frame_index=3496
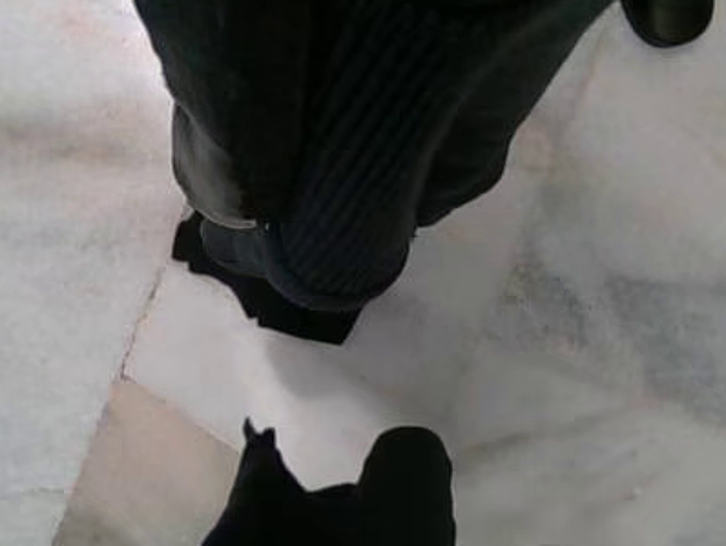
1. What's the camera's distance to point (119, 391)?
58.7 centimeters
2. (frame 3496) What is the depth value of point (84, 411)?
58.9 centimeters
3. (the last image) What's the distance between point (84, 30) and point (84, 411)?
31.3 centimeters
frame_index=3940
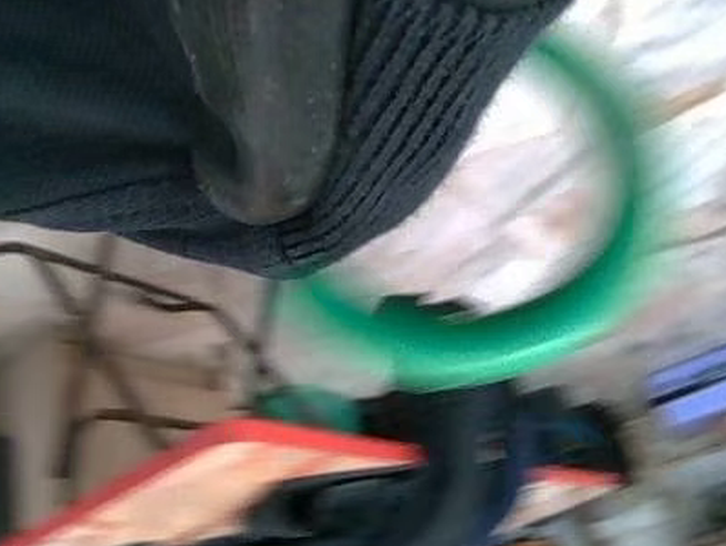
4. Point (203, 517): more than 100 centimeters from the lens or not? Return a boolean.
false
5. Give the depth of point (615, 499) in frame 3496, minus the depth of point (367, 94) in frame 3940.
53.5 centimeters
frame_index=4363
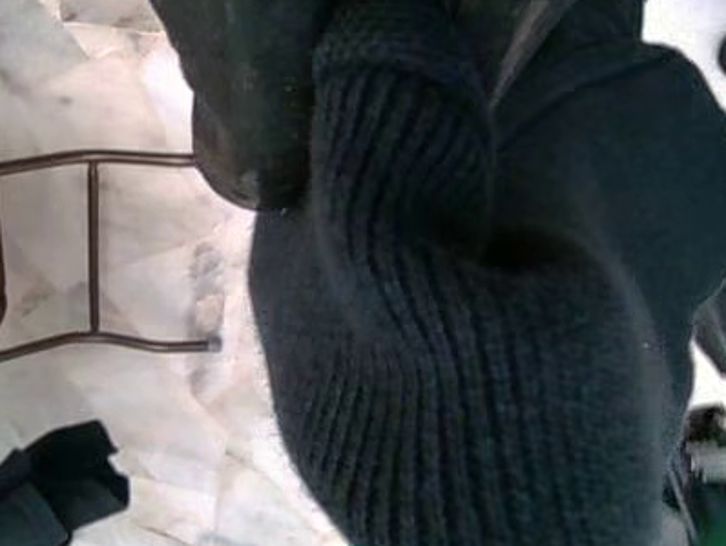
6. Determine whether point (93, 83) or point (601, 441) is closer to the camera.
point (601, 441)
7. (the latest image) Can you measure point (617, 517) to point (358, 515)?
2.2 centimeters
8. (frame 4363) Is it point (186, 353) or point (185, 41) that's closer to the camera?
point (185, 41)
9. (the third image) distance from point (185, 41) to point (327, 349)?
3.1 centimeters
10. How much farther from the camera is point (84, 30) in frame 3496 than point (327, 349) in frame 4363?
49.1 centimeters
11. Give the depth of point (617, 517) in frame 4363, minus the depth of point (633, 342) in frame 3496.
-53.2 centimeters
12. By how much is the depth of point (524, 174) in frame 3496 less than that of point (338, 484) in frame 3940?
10.6 centimeters
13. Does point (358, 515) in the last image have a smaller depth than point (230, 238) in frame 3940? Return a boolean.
true
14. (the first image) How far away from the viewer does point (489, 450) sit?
59.7 centimeters
